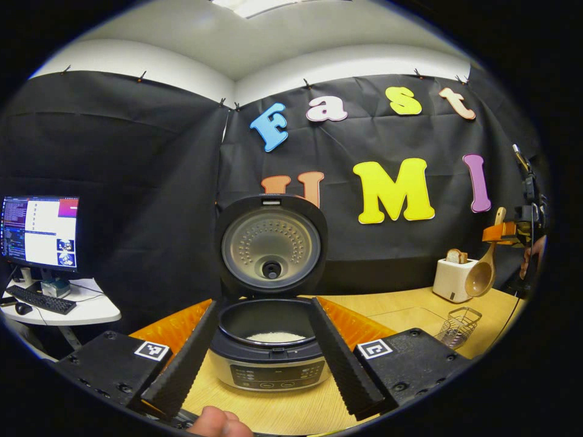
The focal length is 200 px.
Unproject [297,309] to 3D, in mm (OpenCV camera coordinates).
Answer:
(19, 223, 374)

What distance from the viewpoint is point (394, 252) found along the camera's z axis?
2.282ft

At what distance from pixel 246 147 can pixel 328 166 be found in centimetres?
52.9

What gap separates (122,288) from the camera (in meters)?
0.553

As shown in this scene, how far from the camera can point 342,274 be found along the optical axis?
0.771 m

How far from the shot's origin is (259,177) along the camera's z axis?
1.007 metres

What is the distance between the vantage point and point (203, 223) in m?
0.952

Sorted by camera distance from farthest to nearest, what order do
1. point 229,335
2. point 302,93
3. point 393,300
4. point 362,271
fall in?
point 302,93
point 362,271
point 393,300
point 229,335

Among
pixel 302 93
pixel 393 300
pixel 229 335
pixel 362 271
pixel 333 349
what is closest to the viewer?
pixel 333 349

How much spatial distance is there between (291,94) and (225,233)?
3.631ft

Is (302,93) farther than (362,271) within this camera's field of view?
Yes

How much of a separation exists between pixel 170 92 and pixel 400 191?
4.357 ft

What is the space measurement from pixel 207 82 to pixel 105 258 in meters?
1.884

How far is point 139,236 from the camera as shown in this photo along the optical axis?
0.665 metres

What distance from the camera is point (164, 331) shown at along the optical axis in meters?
0.078

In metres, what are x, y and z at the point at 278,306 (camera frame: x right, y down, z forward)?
(-0.023, 0.216, 0.379)

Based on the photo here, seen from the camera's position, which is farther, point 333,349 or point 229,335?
point 229,335

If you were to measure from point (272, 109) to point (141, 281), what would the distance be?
1.288m

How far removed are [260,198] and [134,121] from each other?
89.6 centimetres

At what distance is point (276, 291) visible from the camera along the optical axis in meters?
0.389

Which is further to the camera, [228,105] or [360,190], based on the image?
[228,105]

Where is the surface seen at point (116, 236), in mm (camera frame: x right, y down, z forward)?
(-746, 88, 575)

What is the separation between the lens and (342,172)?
0.822 meters
